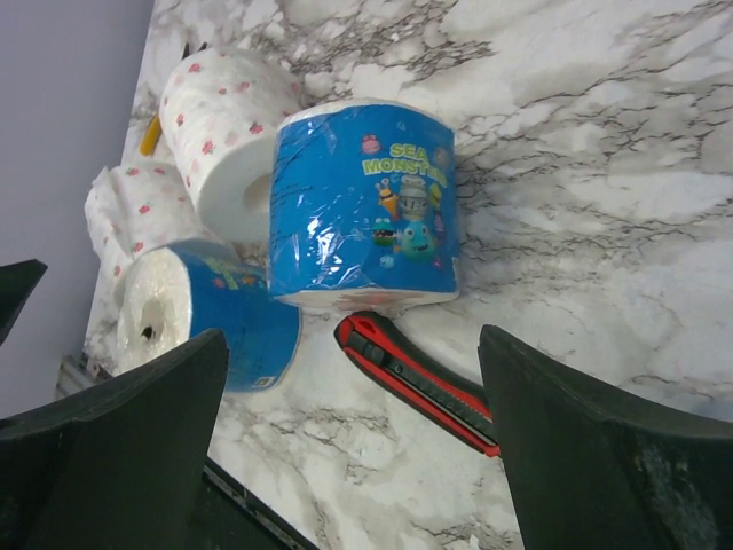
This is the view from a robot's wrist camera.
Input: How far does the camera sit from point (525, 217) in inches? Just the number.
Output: 10.7
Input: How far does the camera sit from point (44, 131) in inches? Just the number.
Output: 24.1
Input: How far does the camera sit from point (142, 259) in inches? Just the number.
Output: 13.6
